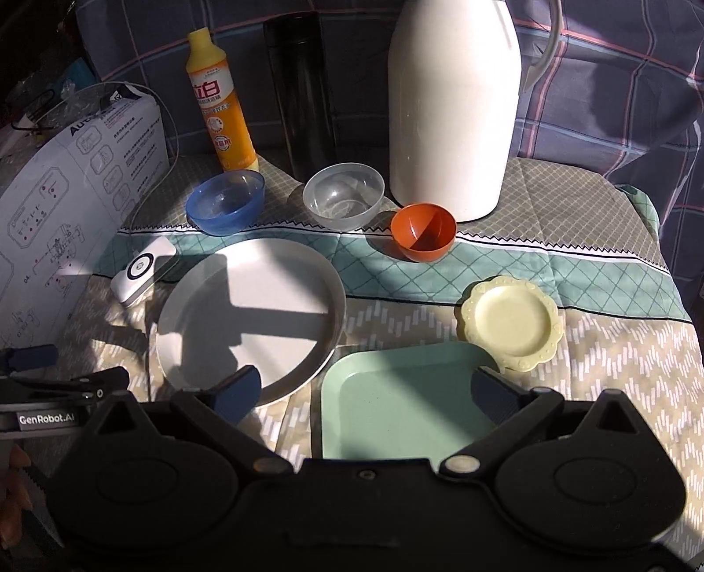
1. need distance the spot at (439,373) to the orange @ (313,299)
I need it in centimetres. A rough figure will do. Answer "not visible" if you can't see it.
not visible
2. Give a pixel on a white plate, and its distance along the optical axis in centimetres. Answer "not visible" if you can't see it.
(250,308), 31 cm
